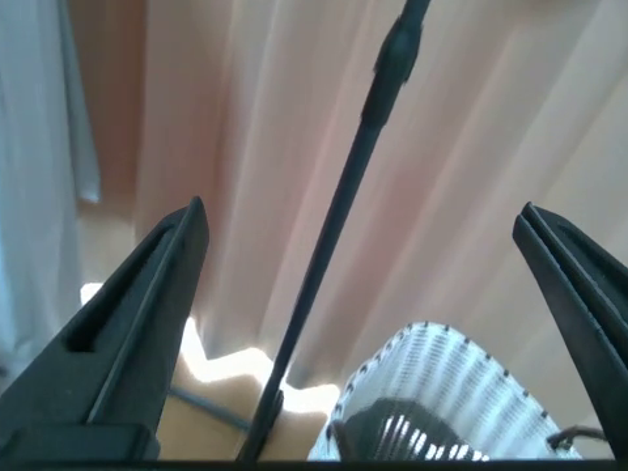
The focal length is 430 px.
<question>Give me the depth of the surface at column 264, row 157. I need it in cm.</question>
<answer>About 69.6 cm from the camera.</answer>
<question>Depth of the surface at column 428, row 393 from the viewer in cm?</question>
<answer>Looks like 63.8 cm.</answer>
<question>From the camera, how far is the surface at column 582, row 302 in cm?</question>
<answer>10.3 cm or so.</answer>
<question>Compare the depth of the surface at column 187, row 436 and the surface at column 510, row 76. Which is farther?</question>
<answer>The surface at column 187, row 436 is farther.</answer>
